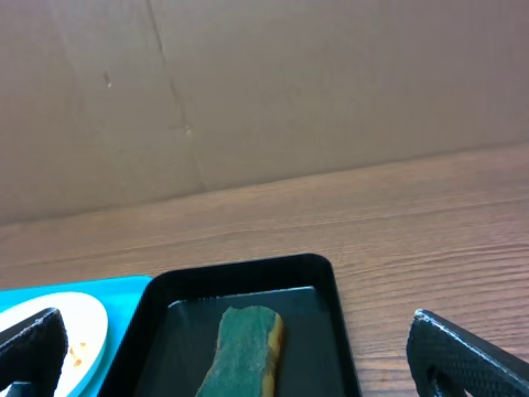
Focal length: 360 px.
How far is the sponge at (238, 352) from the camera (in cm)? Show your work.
Real size ≈ 4.9 cm
Edge pixels: (216, 349), (277, 358)
Size in the image = √((277 - 216)² + (358 - 349)²) = 62 px
Depth = focal length · real size / size in the image = 360 · 4.9 / 62 = 28.5 cm
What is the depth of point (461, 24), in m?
0.494
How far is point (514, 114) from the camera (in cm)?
54.3
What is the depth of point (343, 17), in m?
0.502
